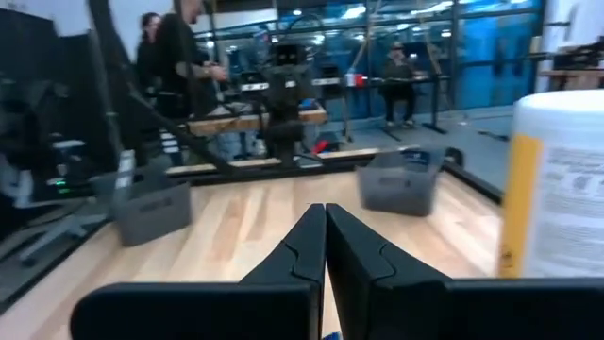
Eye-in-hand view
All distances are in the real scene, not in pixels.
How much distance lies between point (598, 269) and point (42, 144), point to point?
972 millimeters
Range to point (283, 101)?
557 millimeters
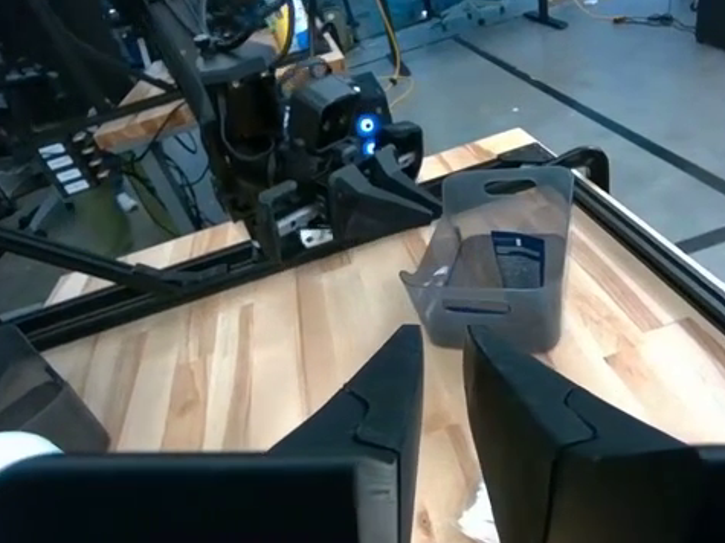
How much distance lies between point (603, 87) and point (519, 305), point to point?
3133 millimeters
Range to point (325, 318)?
548 millimeters
